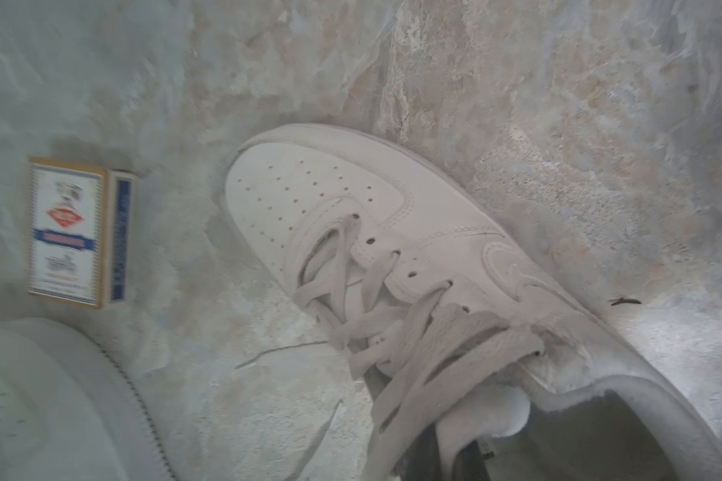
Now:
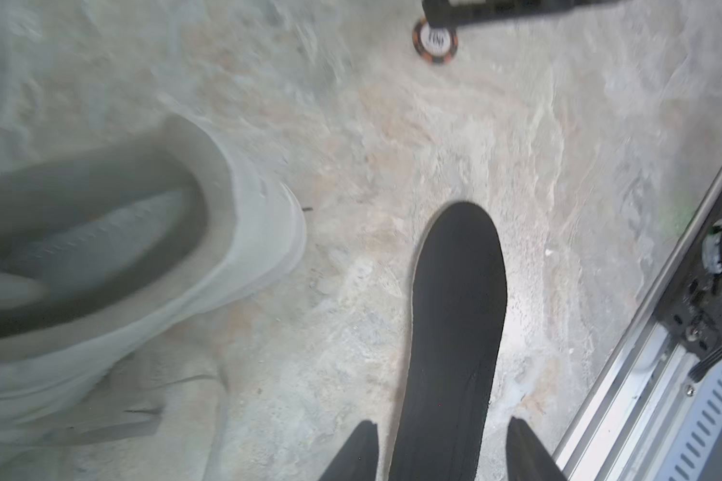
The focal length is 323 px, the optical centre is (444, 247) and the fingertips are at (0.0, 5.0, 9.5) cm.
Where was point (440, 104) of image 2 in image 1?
out of view
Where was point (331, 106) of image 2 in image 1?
[708, 176]
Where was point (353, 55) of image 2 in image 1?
out of view
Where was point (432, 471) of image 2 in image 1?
out of view
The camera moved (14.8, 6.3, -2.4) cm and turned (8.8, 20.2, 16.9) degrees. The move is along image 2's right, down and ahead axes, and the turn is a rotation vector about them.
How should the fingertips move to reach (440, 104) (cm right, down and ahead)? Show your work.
In image 1: out of view, so can't triangulate
Depth ~ 26.8 cm
Right of the camera ~ -0.3 cm
Down from the camera ~ -11.1 cm
From the fingertips = (right, down, depth) - fingertips = (-0.3, -11.1, 26.8) - (0.0, 5.0, 9.5) = (-0.3, -16.1, 17.3) cm
Would closing now pinch that exact spot? no
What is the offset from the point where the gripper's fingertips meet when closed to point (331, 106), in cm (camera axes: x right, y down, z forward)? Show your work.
In image 1: (708, 176)
Lens distortion: small
Without the rotation = (708, 176) rotated by (-8.8, -20.2, -16.9) degrees = (534, 190)
Parallax in x = 534 - 331 = 203 px
Pixels from centre = 534 - 444 = 90 px
Depth = (focal length * move right - pixels from centre * move ahead) / parallax = (323 * 14.8 - 90 * (-2.4)) / 203 = (4780.4 - (-216)) / 203 = 4996.4 / 203 = 24.6 cm
Right of the camera ~ -8.6 cm
Down from the camera ~ -10.1 cm
From the fingertips = (right, down, depth) - fingertips = (-8.6, -10.1, 24.6) - (0.0, 5.0, 9.5) = (-8.6, -15.1, 15.1) cm
Would closing now pinch that exact spot? no
